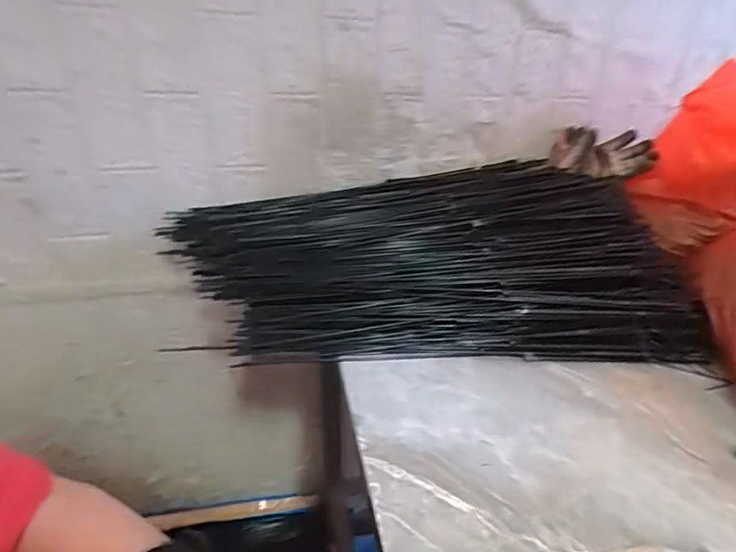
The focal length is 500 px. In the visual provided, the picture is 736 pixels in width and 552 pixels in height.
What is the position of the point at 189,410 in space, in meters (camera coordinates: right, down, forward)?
(-0.325, 0.248, 0.957)

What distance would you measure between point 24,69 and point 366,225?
1.465ft

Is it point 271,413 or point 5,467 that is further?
point 271,413

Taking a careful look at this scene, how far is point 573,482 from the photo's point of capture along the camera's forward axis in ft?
1.334

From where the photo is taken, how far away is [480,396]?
0.489m

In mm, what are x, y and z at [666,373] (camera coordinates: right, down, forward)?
(324, 106, 516)

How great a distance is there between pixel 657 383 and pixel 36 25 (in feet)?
2.682

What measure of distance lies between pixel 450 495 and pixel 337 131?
0.538 metres

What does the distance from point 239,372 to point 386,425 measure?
530 millimetres

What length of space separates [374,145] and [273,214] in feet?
0.652

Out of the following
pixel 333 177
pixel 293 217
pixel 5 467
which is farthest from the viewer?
pixel 333 177

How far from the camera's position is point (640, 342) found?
542 millimetres

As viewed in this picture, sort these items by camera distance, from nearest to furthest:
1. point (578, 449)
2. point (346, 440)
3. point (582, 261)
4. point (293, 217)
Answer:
point (578, 449) → point (582, 261) → point (293, 217) → point (346, 440)

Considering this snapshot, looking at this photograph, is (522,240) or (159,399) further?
(159,399)

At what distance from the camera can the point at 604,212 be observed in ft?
2.175

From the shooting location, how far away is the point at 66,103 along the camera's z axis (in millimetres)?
660

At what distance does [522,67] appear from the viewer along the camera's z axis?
2.372 feet

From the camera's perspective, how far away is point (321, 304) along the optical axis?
58.3 cm

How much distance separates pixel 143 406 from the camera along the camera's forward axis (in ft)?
3.049

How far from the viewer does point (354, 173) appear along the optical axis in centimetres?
77.8

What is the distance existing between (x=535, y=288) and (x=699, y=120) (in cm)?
30.8

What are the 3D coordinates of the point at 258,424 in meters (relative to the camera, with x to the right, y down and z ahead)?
(-0.212, 0.291, 1.006)
